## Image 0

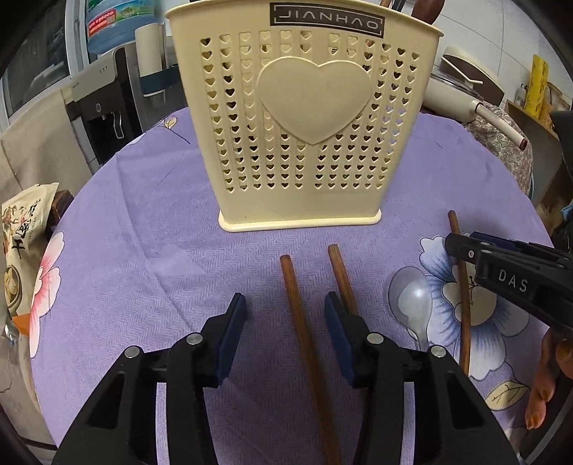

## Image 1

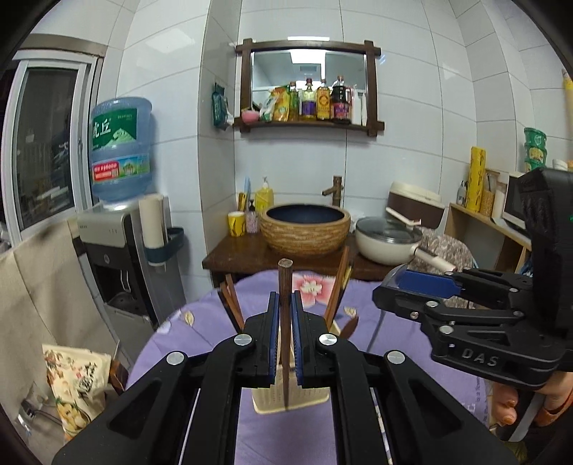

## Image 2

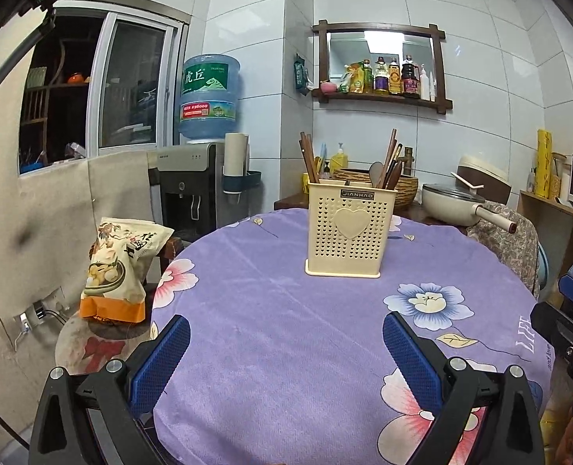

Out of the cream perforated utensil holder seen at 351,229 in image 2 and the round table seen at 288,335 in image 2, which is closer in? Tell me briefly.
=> Should be the round table.
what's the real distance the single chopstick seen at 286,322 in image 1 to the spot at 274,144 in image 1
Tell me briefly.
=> approx 1091 mm
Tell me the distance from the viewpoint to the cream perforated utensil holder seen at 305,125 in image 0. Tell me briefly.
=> Approximately 102 mm.
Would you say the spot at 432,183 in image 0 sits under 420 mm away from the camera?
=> yes
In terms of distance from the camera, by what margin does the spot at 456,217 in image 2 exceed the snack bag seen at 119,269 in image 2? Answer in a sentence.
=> The spot at 456,217 in image 2 is 322 mm farther back.
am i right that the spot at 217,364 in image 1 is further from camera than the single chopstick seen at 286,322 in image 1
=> no
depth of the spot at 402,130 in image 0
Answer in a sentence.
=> It's about 105 mm away.
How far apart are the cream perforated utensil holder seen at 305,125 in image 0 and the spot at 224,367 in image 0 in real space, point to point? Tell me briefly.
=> Roughly 117 mm.
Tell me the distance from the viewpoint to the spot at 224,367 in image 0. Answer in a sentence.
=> Its depth is about 71 mm.
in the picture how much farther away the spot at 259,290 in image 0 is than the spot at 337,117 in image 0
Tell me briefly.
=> 34 mm.
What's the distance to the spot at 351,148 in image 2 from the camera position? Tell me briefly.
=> Roughly 1242 mm.
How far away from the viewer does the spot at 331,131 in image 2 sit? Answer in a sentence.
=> The camera is 1259 mm from the spot at 331,131 in image 2.
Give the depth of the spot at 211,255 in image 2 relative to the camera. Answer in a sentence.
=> I'd estimate 455 mm.
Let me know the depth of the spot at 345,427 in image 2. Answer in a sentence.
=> I'd estimate 144 mm.
